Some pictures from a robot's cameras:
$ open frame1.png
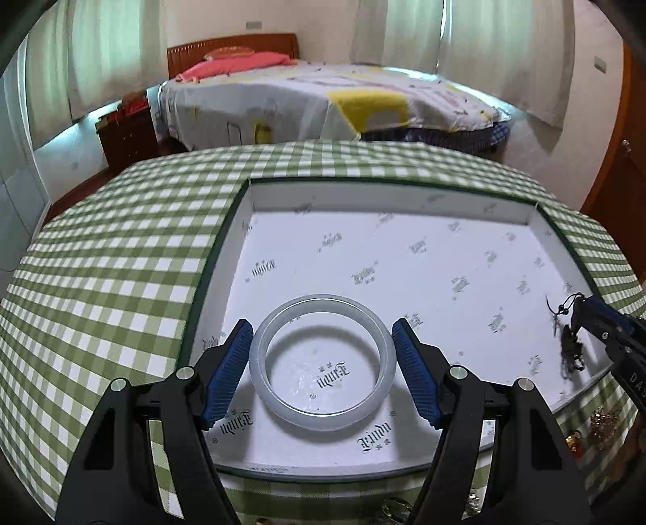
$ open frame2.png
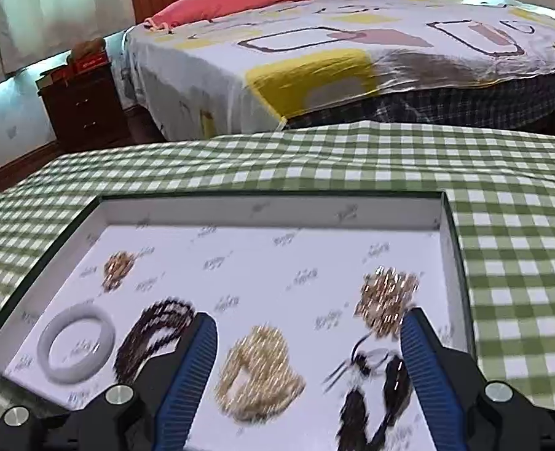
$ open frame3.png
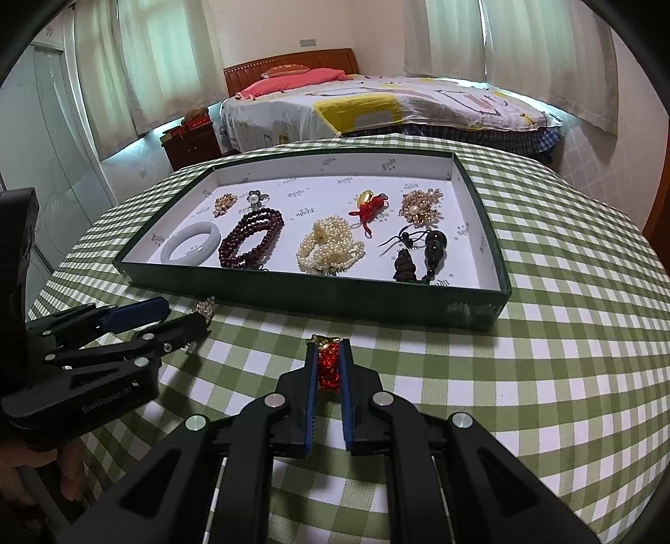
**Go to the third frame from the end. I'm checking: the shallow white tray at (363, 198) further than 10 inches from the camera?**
no

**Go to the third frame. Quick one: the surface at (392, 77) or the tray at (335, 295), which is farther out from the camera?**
I think the surface at (392, 77).

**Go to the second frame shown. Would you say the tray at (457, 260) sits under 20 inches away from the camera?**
yes

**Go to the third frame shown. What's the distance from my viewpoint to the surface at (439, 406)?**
The depth is 4.3 inches.

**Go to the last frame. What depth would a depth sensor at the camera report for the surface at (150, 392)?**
About 3.3 inches from the camera.

